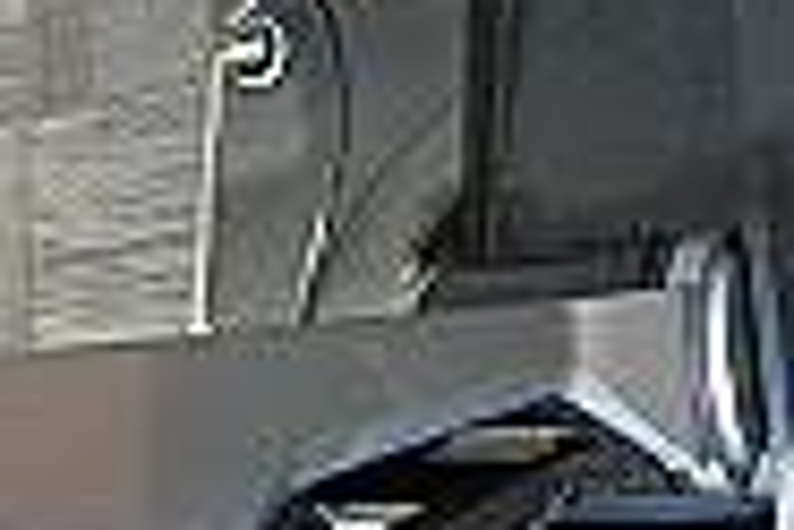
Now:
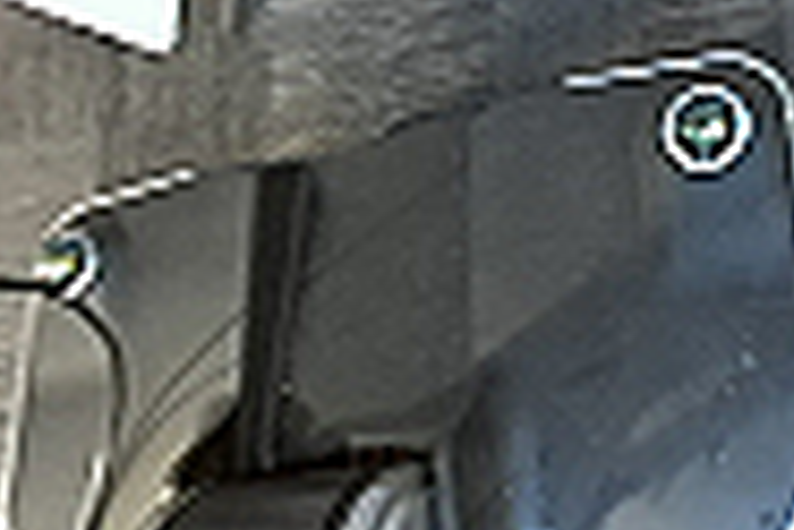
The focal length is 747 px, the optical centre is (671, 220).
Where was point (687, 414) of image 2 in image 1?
out of view
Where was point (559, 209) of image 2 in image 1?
out of view
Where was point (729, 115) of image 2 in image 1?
out of view
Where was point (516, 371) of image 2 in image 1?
out of view
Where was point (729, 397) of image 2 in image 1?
out of view
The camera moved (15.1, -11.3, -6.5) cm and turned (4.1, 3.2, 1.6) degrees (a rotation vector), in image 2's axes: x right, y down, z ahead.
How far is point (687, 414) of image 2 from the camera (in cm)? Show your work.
In image 1: out of view, so can't triangulate
Depth ≈ 43.8 cm
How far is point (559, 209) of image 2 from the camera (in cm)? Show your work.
In image 1: out of view, so can't triangulate
Depth ≈ 49.8 cm
